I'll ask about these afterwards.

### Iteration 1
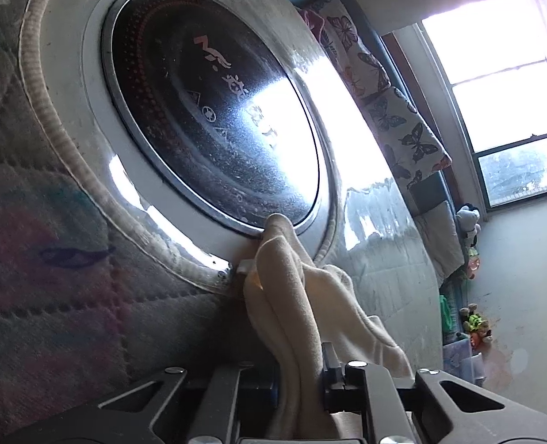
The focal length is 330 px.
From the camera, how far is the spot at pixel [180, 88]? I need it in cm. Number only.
18.4

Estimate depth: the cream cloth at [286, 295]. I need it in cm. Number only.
13.4

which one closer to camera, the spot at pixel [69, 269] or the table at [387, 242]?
spot at pixel [69, 269]

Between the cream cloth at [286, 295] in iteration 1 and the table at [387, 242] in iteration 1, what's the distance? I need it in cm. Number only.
33.3


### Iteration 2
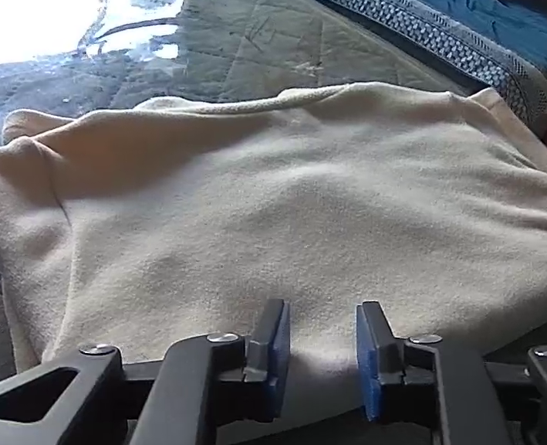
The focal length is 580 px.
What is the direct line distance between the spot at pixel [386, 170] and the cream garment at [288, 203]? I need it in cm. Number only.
5.6

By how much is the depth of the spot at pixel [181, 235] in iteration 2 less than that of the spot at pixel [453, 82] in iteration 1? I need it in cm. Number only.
210.1

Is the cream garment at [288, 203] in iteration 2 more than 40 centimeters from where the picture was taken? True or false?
false

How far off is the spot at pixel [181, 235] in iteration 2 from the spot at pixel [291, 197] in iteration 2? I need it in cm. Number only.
4.7

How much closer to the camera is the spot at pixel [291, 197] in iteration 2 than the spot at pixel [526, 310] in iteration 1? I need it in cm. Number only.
168.1

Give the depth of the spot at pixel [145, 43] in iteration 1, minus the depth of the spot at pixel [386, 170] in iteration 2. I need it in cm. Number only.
-7.7

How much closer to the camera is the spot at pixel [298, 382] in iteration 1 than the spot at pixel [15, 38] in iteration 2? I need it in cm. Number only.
21.5

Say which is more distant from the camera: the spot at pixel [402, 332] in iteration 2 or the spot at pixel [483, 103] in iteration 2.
spot at pixel [483, 103] in iteration 2

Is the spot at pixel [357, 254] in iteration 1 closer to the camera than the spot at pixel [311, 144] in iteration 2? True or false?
false

